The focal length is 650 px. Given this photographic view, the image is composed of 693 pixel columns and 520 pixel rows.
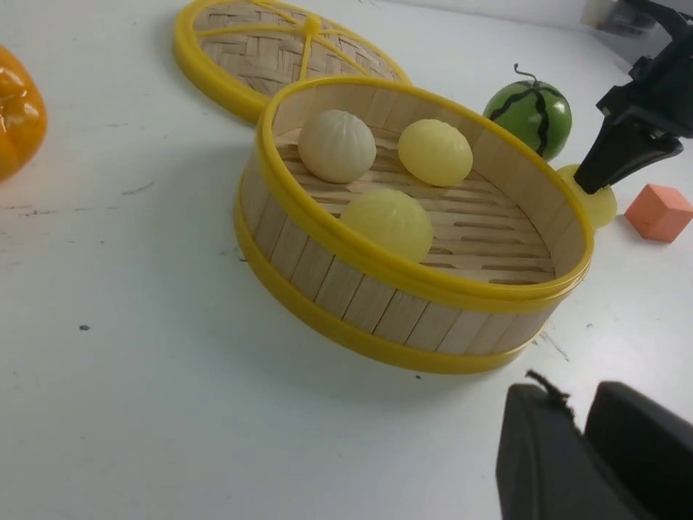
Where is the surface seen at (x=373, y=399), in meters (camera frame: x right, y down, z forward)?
(0.014, 0.073, 0.341)

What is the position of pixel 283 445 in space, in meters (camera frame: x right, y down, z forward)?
(-0.029, 0.086, 0.300)

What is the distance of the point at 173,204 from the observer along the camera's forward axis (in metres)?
0.40

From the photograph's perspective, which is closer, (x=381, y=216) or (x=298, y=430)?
(x=298, y=430)

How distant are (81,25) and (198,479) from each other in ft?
1.36

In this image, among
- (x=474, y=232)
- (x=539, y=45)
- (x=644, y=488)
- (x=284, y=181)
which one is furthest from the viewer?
(x=539, y=45)

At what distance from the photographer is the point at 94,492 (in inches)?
9.96

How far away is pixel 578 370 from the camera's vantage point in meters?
0.42

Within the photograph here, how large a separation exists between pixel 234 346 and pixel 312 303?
0.167 feet

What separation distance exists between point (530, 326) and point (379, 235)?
0.343 ft

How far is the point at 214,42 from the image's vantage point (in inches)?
21.03

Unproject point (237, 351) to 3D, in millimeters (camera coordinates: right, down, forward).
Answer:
(-56, 47, 332)

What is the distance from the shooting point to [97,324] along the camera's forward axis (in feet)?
1.03

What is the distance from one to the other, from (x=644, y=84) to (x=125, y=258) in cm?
36.7

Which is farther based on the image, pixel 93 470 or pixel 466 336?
pixel 466 336

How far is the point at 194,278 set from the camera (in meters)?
0.36

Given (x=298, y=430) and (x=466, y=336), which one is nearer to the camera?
(x=298, y=430)

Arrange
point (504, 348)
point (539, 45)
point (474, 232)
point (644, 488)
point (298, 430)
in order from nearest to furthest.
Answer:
point (644, 488)
point (298, 430)
point (504, 348)
point (474, 232)
point (539, 45)

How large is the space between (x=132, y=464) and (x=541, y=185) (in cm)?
33.4

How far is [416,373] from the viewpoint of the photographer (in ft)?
1.20

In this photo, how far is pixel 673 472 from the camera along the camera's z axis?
9.2cm

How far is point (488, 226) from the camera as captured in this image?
1.498 feet

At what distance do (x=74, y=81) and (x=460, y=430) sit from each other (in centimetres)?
35.7
